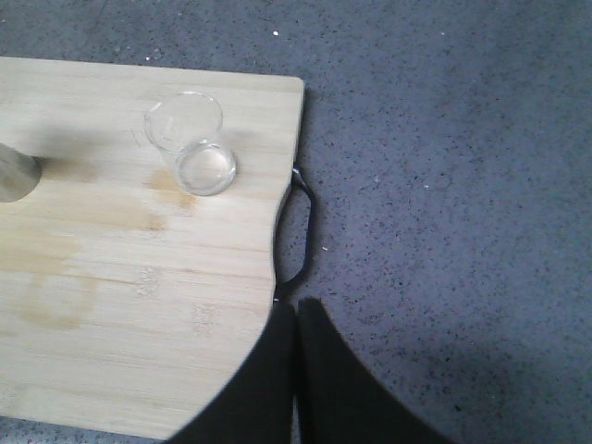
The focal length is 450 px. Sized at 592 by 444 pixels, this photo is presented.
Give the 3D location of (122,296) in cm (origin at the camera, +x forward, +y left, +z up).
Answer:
(29.8, 11.6, -5.5)

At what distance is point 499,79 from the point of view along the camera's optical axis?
391 mm

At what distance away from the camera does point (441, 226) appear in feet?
1.091

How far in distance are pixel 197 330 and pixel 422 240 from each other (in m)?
0.168

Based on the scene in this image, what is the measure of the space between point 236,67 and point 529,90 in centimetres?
25.3

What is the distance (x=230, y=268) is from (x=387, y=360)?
11.8 cm

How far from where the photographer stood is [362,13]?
43.4 centimetres

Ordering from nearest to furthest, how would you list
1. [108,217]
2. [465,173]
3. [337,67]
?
[108,217] → [465,173] → [337,67]

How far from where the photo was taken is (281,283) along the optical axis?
307 millimetres

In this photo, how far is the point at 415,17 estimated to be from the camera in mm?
429

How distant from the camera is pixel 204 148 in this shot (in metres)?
0.343

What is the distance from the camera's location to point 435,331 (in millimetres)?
299

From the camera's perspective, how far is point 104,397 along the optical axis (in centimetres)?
27.0

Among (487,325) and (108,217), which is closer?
(487,325)

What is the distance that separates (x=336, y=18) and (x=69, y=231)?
0.300 meters

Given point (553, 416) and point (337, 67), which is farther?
point (337, 67)

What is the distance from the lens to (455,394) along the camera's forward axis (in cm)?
28.2

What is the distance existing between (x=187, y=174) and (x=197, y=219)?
1.36 inches

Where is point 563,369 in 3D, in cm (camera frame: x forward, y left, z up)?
(28.6, -16.5, -9.8)

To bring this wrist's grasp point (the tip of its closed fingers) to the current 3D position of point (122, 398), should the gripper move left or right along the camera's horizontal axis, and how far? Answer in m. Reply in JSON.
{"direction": "left", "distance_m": 0.105}

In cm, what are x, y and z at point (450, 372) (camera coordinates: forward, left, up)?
(28.8, -9.5, -10.1)

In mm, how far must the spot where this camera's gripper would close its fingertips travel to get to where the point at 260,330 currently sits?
175

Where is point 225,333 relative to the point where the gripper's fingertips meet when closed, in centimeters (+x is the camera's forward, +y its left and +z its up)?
(16.7, 4.7, -4.4)

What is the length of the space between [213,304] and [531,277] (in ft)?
0.708

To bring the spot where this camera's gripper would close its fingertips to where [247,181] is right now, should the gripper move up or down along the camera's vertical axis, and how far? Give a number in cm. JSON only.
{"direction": "up", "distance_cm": 5.5}

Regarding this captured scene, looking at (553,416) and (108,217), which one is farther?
(108,217)

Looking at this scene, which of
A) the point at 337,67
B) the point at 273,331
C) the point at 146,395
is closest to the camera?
the point at 273,331
